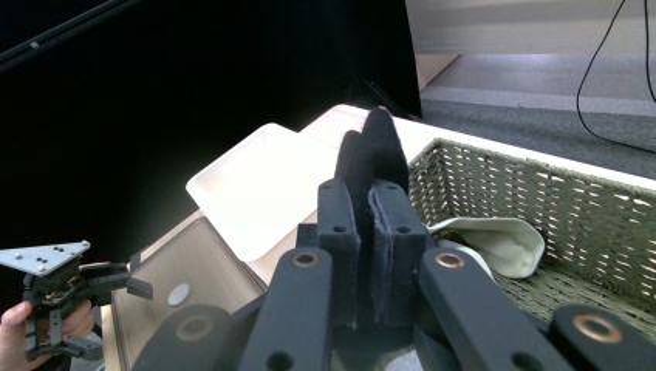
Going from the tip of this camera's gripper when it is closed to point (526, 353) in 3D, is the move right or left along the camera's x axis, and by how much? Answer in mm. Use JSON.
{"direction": "right", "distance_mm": 20}

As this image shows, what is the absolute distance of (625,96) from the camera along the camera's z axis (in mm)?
1298

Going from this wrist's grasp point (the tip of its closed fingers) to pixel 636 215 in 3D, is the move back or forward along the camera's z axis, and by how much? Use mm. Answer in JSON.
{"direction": "forward", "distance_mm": 122}

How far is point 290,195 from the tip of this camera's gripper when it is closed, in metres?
0.434

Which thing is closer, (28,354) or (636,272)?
(636,272)

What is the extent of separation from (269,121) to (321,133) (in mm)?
901

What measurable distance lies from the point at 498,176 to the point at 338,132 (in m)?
0.399

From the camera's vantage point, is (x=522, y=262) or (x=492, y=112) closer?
(x=522, y=262)

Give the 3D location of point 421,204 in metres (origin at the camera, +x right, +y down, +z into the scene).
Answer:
(0.102, 0.021, 0.362)

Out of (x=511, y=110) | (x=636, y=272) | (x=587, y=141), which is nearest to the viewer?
(x=636, y=272)

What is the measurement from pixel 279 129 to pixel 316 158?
11.3 centimetres

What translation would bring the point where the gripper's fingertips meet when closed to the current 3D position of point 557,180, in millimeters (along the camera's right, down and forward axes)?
(174, -12, 152)

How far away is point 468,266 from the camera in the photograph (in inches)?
2.73

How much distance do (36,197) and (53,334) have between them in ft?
3.309

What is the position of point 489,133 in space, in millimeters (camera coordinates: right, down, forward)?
(712, -225, 1459)

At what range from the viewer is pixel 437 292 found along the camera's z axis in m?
0.064

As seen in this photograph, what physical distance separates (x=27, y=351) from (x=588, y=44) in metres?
1.668

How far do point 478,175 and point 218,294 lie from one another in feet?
1.210

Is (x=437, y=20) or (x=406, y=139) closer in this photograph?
(x=406, y=139)

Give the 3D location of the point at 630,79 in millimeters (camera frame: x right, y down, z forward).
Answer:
(1219, -424, 1337)

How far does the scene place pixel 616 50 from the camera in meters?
1.147

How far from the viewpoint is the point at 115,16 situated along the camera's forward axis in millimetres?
1089

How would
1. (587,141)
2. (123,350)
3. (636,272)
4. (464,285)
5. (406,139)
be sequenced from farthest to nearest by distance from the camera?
(587,141), (406,139), (123,350), (636,272), (464,285)

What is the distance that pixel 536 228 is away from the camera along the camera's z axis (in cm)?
31.4

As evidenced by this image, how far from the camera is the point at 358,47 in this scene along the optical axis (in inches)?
61.30

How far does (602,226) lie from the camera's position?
10.17 inches

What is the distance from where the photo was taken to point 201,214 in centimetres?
64.7
